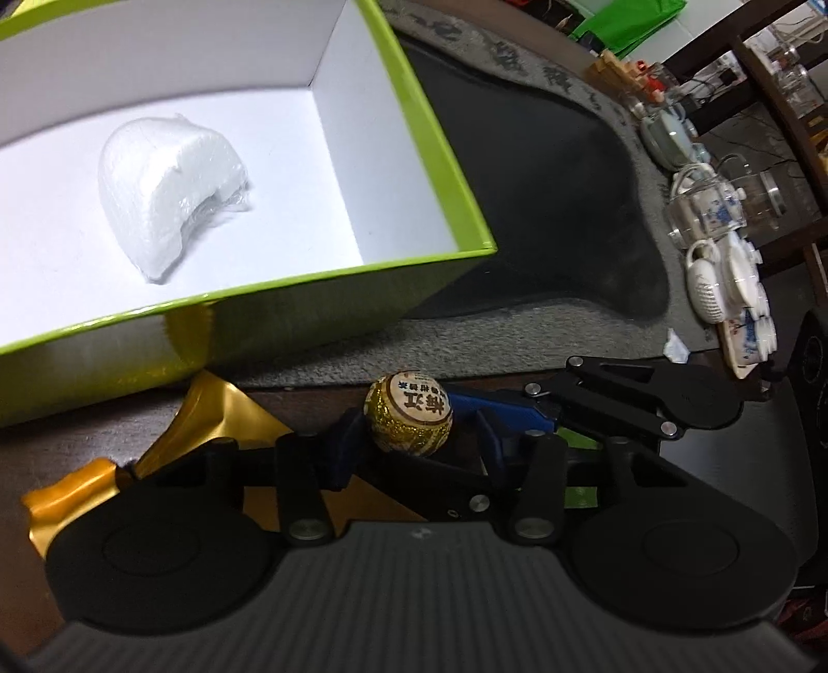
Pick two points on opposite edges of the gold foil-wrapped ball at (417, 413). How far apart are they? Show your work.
True size ≈ 3.7 cm
Edge pixels: (364, 406), (453, 419)
Size in the image = sqrt((453 - 364)^2 + (419 - 406)^2) = 90 px
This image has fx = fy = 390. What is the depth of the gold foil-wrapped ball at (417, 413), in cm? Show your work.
Distance = focal length * true size / size in the image = 390 * 3.7 / 90 = 16.0 cm
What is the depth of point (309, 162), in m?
0.21
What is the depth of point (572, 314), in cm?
27.7
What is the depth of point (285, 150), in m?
0.20
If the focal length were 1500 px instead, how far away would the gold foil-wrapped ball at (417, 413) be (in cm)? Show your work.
Distance = focal length * true size / size in the image = 1500 * 3.7 / 90 = 61.7 cm
